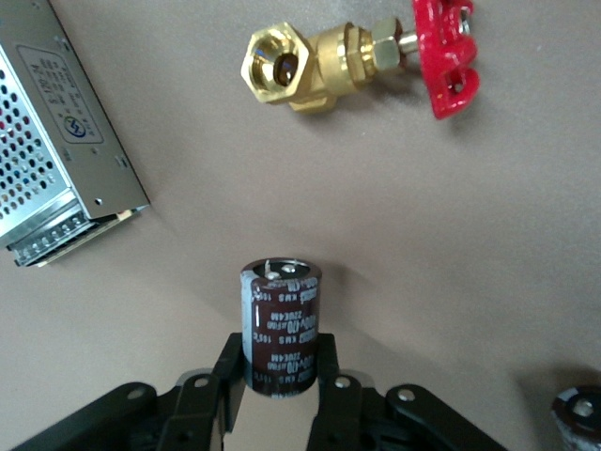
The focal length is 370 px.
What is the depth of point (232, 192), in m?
0.18
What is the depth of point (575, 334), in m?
0.14
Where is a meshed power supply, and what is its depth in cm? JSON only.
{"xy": [69, 185], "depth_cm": 15.8}
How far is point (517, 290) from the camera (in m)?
0.15
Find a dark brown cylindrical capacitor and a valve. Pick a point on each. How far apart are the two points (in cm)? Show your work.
Dark brown cylindrical capacitor: at (280, 287), depth ~ 12.9 cm
Valve: at (297, 70), depth ~ 12.0 cm
Gap across the image ~ 7.3 cm
Depth gap = 12.9 - 12.0 = 0.9 cm
Distance = sqrt(gap across the image**2 + depth gap**2) = sqrt(7.3**2 + 0.9**2) = 7.4 cm
